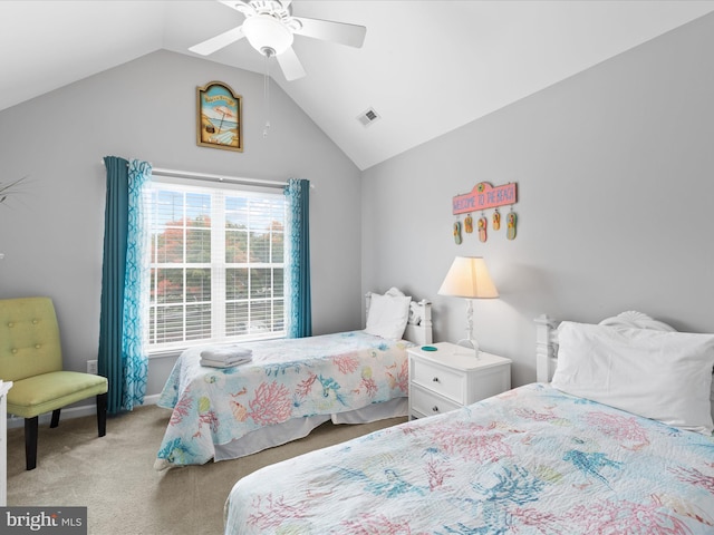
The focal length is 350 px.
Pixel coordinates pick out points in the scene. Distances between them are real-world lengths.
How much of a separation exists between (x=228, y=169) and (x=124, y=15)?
135 cm

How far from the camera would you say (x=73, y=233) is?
2.91 m

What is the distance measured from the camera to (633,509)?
97cm

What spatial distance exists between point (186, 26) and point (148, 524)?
11.7ft

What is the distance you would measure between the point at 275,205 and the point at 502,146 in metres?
2.31

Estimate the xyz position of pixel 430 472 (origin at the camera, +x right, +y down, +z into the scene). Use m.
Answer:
(0.25, 0.71, 1.19)

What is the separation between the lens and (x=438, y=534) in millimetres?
898

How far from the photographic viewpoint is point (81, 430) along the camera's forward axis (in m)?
2.66

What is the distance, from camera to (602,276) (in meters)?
2.02

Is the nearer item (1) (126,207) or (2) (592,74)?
(2) (592,74)

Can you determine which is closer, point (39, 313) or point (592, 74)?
point (592, 74)

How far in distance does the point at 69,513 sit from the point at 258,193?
2816 millimetres

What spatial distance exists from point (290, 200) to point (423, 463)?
2.99 m

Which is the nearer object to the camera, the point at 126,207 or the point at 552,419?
the point at 552,419

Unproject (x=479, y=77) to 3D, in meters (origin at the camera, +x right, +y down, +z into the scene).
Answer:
(0.86, -1.34, 2.44)

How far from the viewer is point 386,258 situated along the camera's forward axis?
12.5ft

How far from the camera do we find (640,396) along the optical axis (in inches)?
62.1

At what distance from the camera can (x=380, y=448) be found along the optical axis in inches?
52.6

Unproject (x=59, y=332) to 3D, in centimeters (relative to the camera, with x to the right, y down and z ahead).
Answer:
(-243, 53, 283)

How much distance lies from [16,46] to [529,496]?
11.5ft

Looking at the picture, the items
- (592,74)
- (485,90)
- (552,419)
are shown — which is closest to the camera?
(552,419)

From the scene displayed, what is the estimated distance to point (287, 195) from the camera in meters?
3.71

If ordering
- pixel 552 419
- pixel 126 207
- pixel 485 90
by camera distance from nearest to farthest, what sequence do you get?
1. pixel 552 419
2. pixel 485 90
3. pixel 126 207
